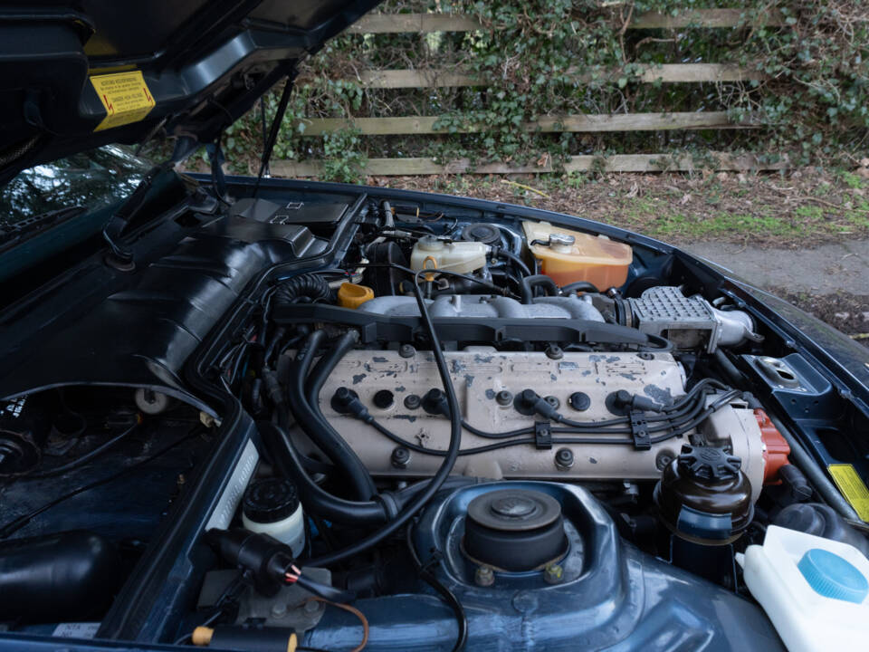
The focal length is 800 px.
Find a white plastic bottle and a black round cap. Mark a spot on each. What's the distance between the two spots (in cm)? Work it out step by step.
White plastic bottle: pixel (275, 512), depth ≈ 81.0 cm
Black round cap: pixel (514, 530), depth ≈ 80.5 cm
Offset in the image plane ≈ 24.3 cm
Depth offset = 81.0 − 80.5 = 0.5 cm
Straight-line distance = √(offset in the image plane² + depth offset²) = √(24.3² + 0.5²) = 24.3 cm
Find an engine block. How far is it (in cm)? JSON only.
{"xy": [498, 412], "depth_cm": 109.4}
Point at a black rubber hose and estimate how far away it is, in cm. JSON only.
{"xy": [440, 470], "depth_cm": 92.6}
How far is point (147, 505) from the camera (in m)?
0.929
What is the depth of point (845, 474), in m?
1.016
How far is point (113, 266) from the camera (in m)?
1.154
